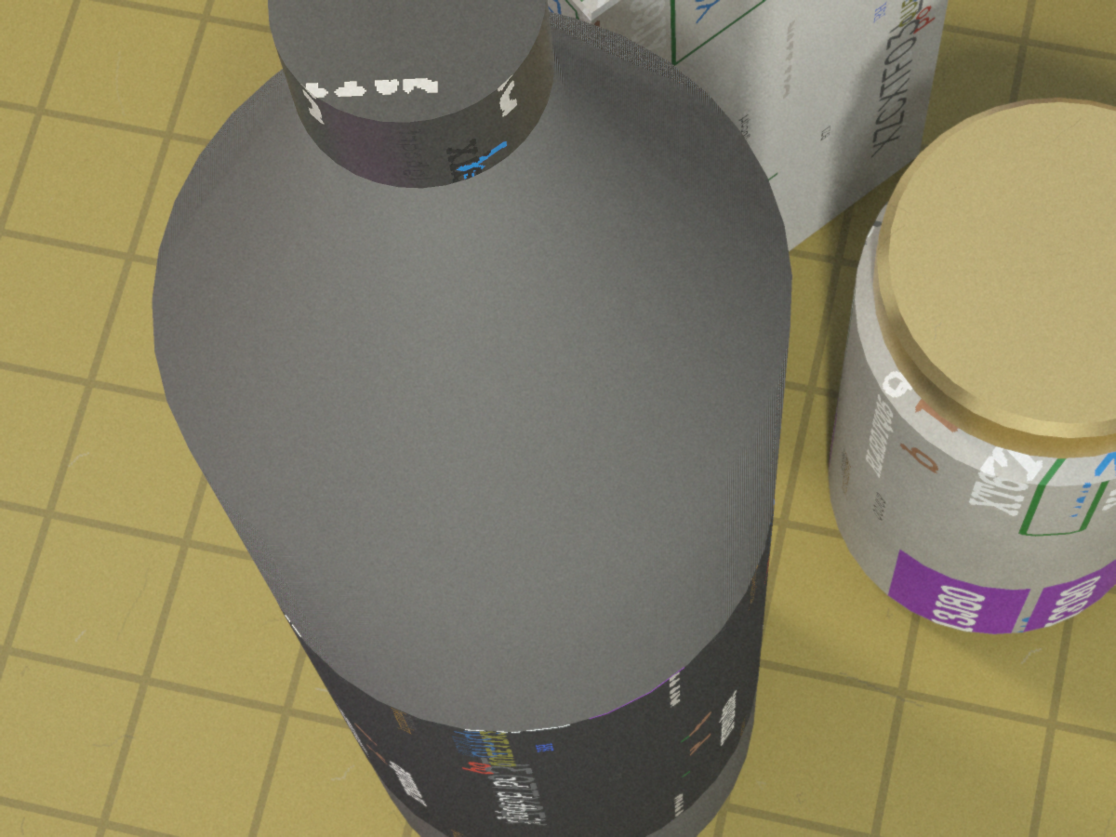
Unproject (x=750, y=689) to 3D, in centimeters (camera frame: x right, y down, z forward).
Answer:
(3.8, 5.4, 48.6)

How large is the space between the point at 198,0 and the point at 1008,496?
0.267 m

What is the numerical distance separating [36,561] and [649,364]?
0.981ft

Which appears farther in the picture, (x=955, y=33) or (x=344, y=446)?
(x=955, y=33)

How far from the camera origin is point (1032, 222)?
17.69 inches

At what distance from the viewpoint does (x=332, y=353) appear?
299mm

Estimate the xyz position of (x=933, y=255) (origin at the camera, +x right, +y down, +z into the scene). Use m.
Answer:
(0.068, -0.030, 0.448)

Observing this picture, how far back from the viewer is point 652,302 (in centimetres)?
30.5

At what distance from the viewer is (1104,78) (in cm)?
60.1

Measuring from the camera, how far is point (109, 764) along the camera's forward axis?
0.555 meters

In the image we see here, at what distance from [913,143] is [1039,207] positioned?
139 millimetres

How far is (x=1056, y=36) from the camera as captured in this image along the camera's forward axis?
60.6cm

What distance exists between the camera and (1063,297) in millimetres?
444

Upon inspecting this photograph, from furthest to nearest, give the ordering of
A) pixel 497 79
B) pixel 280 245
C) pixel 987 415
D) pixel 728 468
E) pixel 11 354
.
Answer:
pixel 11 354, pixel 987 415, pixel 728 468, pixel 280 245, pixel 497 79

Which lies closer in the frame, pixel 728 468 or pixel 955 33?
pixel 728 468

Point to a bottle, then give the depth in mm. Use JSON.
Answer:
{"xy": [494, 403], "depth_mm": 300}

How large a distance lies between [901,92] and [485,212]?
0.290 m

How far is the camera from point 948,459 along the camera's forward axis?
0.458 metres
